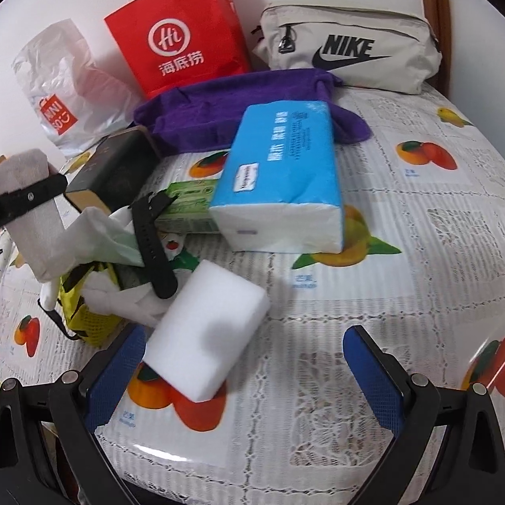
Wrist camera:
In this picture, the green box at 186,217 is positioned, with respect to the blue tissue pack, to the left.
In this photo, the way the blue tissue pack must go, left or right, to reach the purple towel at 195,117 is left.
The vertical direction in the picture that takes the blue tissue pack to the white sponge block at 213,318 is down.
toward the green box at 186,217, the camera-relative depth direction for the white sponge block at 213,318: farther
